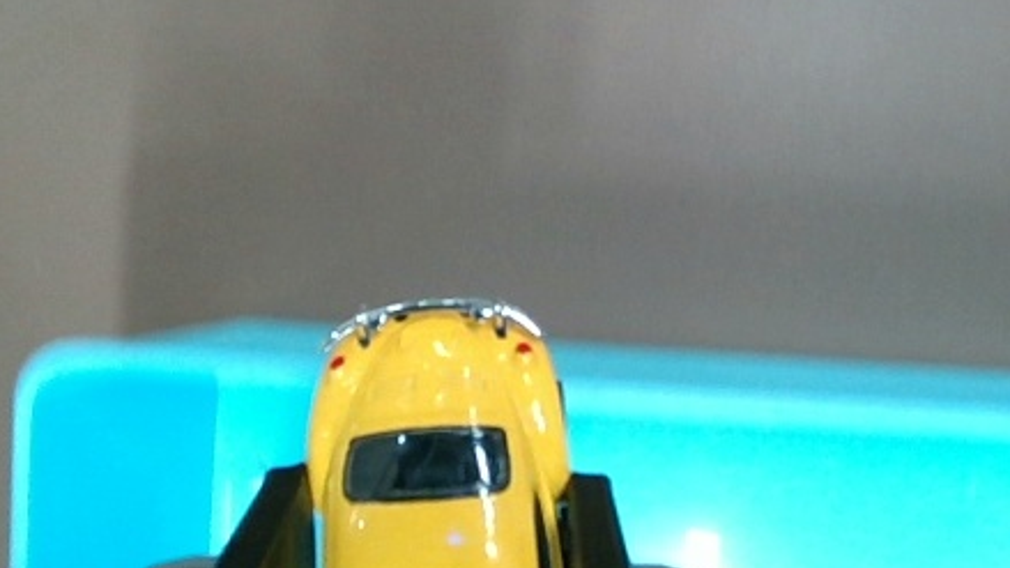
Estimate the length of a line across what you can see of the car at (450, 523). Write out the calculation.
Real size ≈ 3.8 cm
Opposite edges: (322, 531), (558, 518)
Apparent size = √((558 - 322)² + (531 - 518)²) = 236 px
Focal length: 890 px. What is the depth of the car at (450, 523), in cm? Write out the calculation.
Depth = focal length · real size / apparent size = 890 · 3.8 / 236 = 14.3 cm
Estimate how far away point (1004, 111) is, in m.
0.29
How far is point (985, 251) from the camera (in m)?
0.29
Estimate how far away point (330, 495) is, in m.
0.14
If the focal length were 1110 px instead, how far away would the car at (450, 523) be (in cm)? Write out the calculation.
Depth = focal length · real size / apparent size = 1110 · 3.8 / 236 = 17.9 cm
